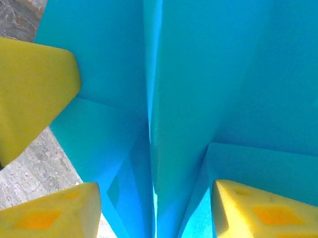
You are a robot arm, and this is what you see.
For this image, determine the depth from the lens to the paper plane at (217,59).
about 7.8 cm
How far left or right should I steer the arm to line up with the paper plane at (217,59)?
1.9 cm to the right
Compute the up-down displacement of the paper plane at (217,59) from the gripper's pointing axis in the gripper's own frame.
4.9 cm up
